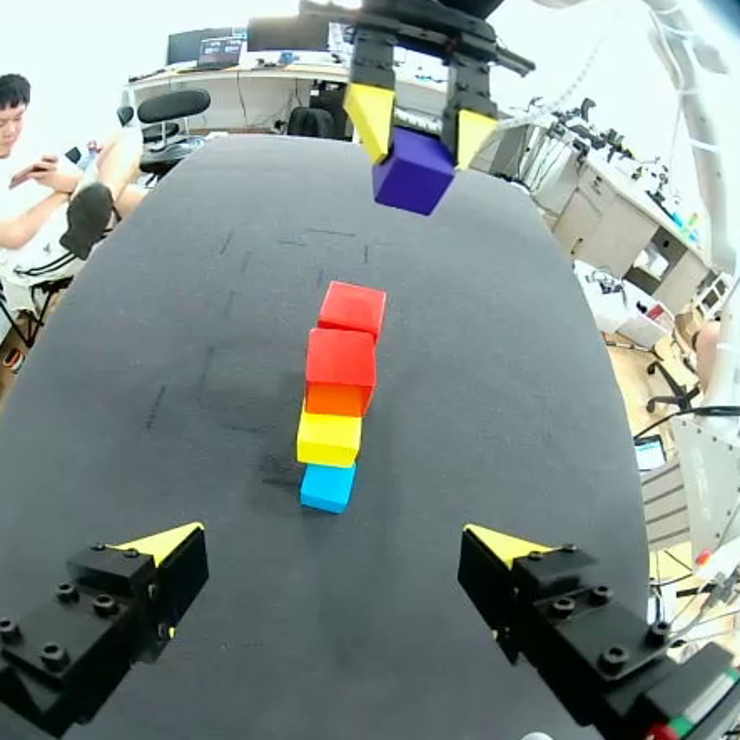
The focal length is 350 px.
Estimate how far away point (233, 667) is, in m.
0.179
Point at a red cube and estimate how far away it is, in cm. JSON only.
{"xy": [351, 306], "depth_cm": 17.6}
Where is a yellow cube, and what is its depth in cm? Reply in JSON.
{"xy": [328, 436], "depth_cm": 17.1}
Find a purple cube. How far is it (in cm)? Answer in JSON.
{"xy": [410, 181], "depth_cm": 13.6}
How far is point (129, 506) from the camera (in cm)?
22.3
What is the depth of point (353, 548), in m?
0.230
